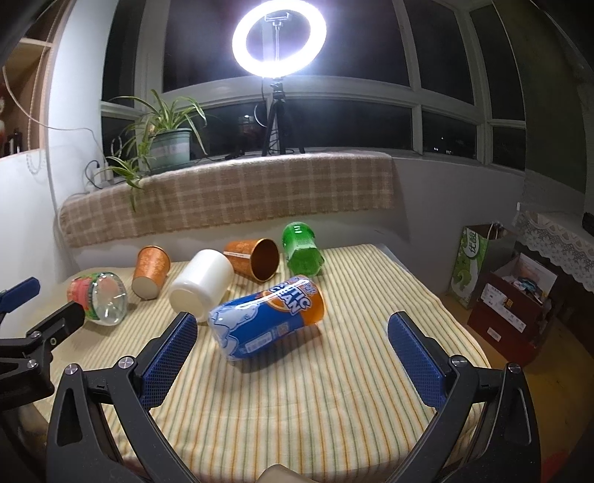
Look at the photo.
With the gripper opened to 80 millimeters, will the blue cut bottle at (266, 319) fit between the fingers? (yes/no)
Yes
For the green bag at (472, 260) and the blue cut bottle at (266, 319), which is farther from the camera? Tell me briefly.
The green bag is further.
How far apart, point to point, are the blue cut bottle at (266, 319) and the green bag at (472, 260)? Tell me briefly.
Somewhere around 645 millimeters.
